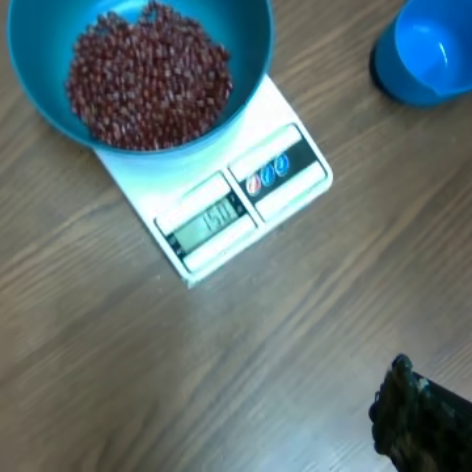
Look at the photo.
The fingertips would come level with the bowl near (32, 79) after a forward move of 223 mm.
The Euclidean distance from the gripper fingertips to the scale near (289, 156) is 289 mm.
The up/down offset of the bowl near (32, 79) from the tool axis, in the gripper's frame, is 43 mm up.
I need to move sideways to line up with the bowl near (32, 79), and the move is 99 mm left.
